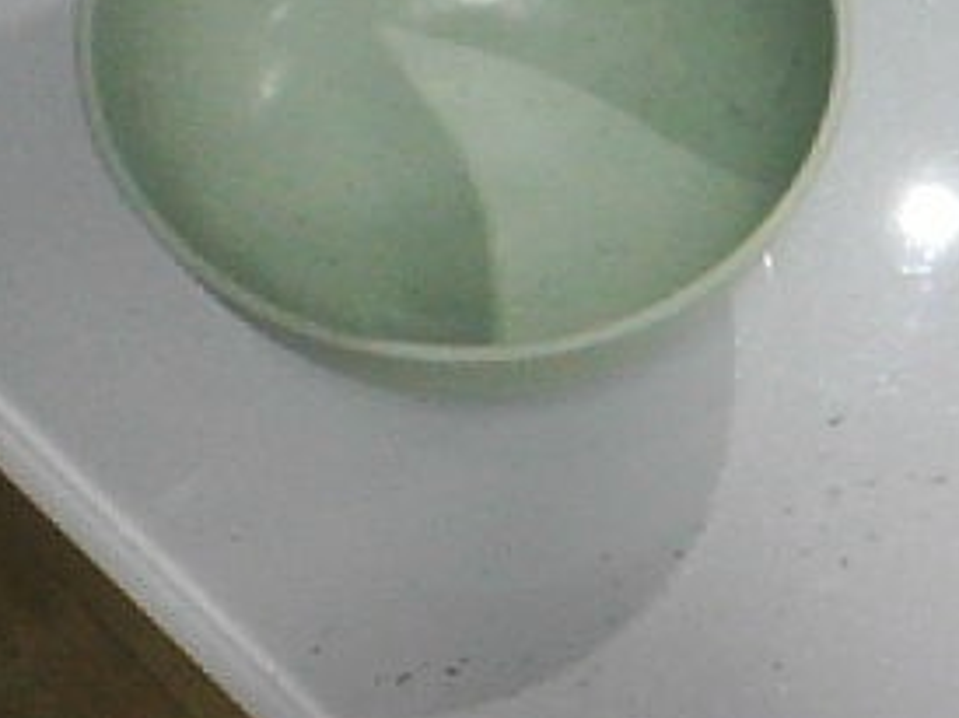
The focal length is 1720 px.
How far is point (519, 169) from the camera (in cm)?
34.5
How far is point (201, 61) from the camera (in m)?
0.32
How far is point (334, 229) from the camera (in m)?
0.34
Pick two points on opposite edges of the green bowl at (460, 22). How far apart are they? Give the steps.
Actual size: about 13.0 cm
Edges: (78, 45), (834, 45)
Size in pixels = 834 - 78 = 756 px
